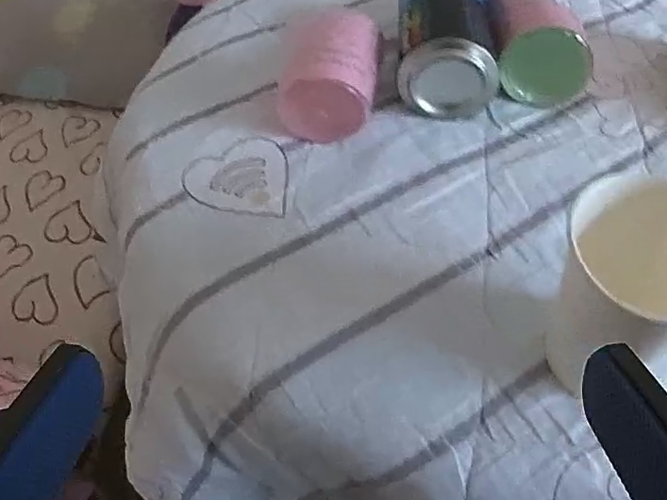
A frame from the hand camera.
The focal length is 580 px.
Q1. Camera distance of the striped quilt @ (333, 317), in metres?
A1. Roughly 0.276m.

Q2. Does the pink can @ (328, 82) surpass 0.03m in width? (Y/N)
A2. Y.

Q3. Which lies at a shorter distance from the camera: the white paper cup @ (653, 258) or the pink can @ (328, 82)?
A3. The white paper cup.

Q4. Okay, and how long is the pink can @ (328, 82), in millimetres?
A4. Roughly 86mm.

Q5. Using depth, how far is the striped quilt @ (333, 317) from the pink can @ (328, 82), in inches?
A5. Roughly 5.2in.

